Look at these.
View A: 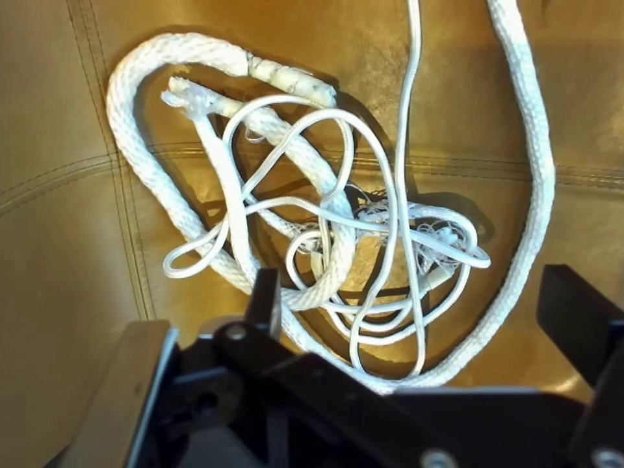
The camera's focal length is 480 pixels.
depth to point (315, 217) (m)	0.366
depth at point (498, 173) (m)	0.321
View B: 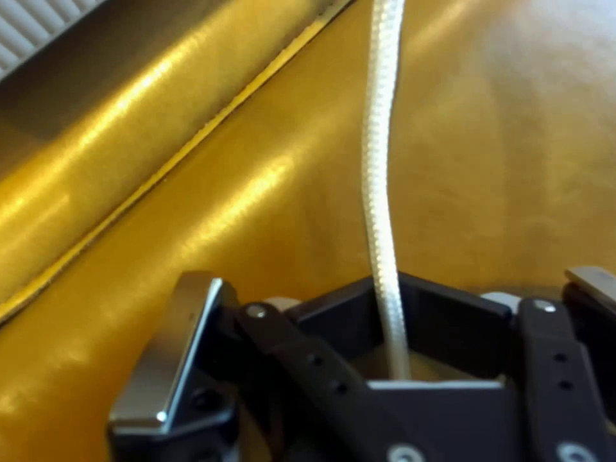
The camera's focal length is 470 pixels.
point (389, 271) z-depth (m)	0.140
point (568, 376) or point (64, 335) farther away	point (64, 335)
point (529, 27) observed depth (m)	0.183
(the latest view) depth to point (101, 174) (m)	0.166
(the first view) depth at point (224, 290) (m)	0.409
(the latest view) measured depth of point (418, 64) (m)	0.180
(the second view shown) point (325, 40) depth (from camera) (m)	0.180
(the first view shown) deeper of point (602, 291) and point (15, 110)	point (602, 291)
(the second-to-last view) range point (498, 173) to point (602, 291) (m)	0.128
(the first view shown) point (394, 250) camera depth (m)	0.357
